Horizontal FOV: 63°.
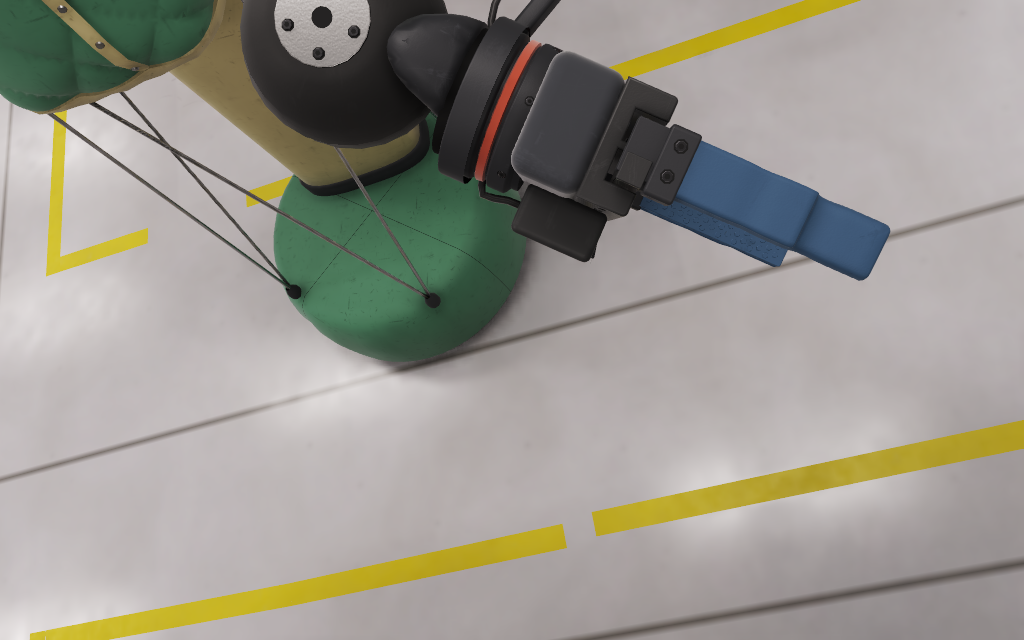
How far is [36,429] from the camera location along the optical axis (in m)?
2.117

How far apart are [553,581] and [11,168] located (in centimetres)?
199.5

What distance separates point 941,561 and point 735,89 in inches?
39.04

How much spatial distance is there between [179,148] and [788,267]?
5.239 ft

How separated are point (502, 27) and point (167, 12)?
753 mm

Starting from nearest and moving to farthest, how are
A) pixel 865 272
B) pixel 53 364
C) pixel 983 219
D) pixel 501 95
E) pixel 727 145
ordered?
pixel 865 272, pixel 501 95, pixel 983 219, pixel 727 145, pixel 53 364

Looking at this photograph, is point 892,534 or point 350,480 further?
point 350,480

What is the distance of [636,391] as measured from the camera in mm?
1644

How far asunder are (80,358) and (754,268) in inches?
65.27

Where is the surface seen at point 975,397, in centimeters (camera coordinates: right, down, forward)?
(79.5, 13.3, 144.7)

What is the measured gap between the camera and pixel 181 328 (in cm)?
206.4

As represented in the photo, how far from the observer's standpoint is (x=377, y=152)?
5.398ft

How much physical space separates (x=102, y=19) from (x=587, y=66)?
81.5 cm

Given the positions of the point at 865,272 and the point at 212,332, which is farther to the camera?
the point at 212,332

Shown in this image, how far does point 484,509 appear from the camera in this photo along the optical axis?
1671mm

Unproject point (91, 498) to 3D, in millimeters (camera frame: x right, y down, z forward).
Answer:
(-995, 422, 1995)

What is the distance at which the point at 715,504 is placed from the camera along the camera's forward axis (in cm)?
153.1

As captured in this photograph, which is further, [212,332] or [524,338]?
[212,332]

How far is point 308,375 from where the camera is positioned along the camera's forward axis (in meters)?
1.902

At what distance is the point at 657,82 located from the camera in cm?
183.9

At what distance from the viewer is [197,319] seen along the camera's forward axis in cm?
205.6

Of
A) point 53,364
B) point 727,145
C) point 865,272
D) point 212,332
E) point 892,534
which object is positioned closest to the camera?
point 865,272

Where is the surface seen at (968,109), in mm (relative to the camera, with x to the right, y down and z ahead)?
(867, -400, 1601)
